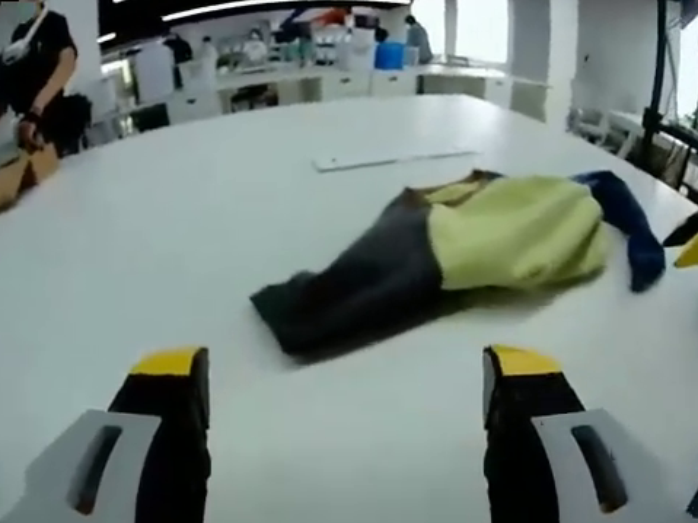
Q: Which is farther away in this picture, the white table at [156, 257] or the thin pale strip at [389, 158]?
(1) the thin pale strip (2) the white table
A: 1
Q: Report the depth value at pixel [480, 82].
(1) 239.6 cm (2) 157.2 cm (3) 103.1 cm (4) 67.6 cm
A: 1
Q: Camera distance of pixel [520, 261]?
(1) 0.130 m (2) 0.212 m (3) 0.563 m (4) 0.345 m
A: 2
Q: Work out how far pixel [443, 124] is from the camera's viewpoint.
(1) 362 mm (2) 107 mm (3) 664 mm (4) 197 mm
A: 3
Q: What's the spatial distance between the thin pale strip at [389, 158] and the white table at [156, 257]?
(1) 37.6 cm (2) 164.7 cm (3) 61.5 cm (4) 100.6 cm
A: 1
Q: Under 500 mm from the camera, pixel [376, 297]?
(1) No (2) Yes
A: 2
